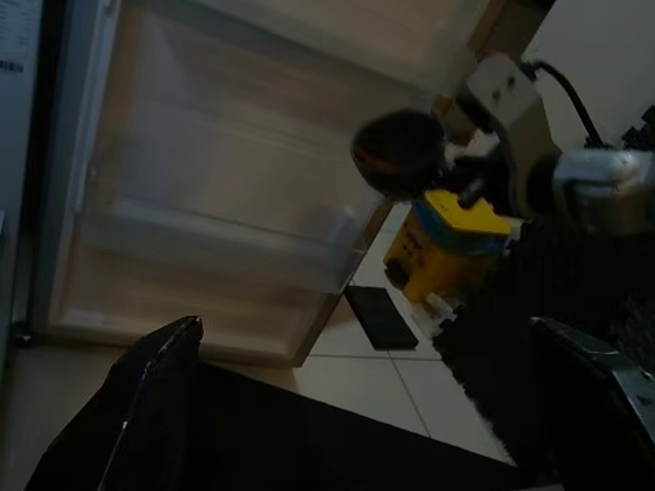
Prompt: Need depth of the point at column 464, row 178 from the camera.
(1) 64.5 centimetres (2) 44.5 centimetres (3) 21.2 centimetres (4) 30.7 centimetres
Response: (2) 44.5 centimetres

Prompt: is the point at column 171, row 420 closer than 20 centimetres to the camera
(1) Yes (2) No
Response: (1) Yes

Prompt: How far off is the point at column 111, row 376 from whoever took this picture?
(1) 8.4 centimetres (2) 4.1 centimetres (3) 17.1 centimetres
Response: (1) 8.4 centimetres

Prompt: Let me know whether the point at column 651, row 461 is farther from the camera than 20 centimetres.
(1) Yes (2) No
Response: (2) No

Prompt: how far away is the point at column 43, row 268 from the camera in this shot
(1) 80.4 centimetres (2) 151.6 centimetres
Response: (1) 80.4 centimetres

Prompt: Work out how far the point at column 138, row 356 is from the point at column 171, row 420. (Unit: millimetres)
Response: 12 millimetres

